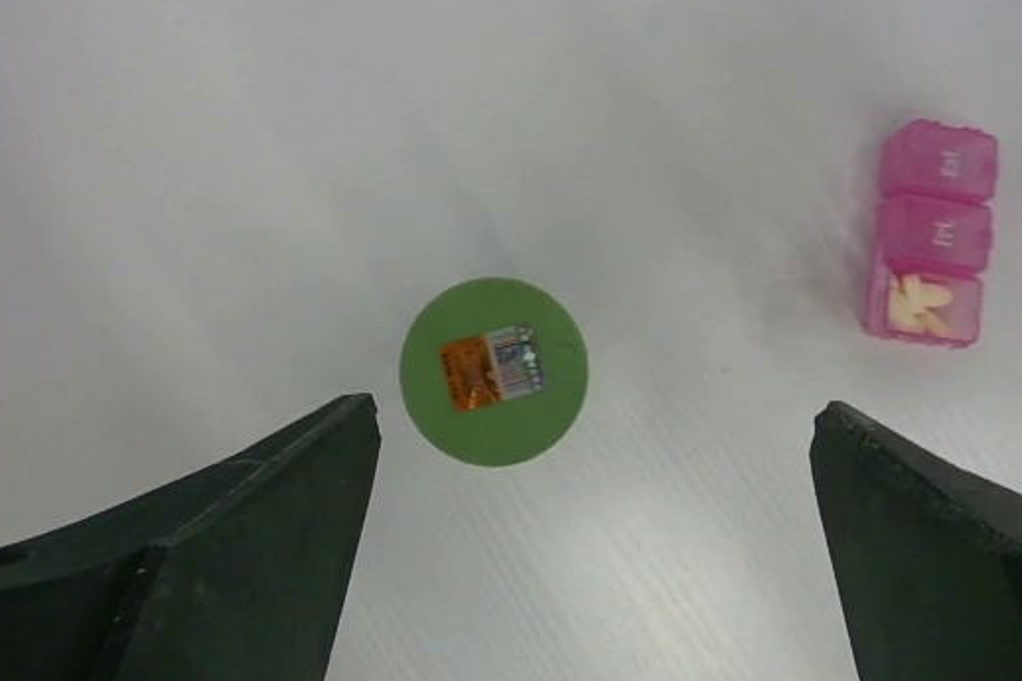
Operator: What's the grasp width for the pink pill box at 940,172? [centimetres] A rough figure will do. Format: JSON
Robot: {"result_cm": 4}
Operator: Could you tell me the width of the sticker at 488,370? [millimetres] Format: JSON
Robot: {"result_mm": 24}
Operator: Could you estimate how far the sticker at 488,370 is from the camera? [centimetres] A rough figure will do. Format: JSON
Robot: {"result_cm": 20}
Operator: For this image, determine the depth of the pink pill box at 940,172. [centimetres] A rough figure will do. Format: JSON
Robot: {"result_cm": 30}
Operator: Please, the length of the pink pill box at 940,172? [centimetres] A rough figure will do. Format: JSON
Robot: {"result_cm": 8}
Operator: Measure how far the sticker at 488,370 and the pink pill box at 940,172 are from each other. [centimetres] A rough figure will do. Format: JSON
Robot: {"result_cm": 20}
